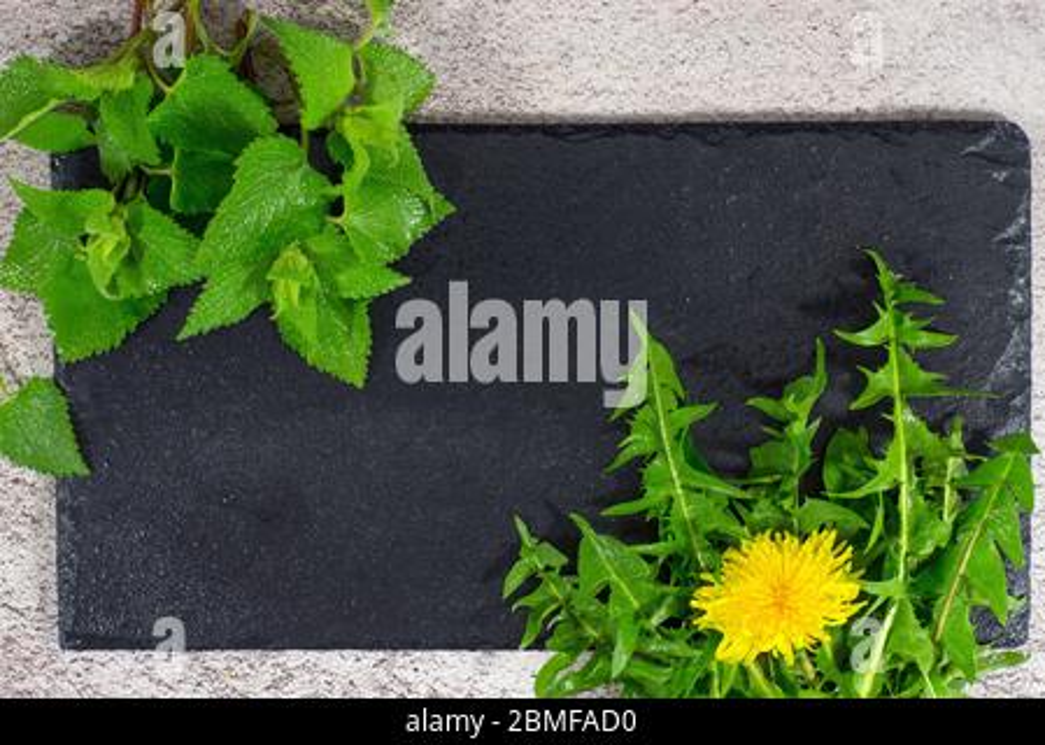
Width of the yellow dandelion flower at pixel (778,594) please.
About 4 cm.

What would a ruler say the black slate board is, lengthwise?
About 29 cm.

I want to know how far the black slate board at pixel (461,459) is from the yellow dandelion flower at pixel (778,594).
About 10 cm.

